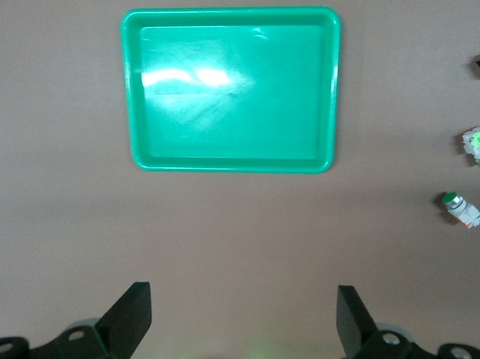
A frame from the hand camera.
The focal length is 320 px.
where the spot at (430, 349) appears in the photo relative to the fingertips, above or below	below
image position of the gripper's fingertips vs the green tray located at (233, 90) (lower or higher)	lower
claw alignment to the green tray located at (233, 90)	left 4.1cm, up 18.5cm
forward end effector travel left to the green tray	37.6cm
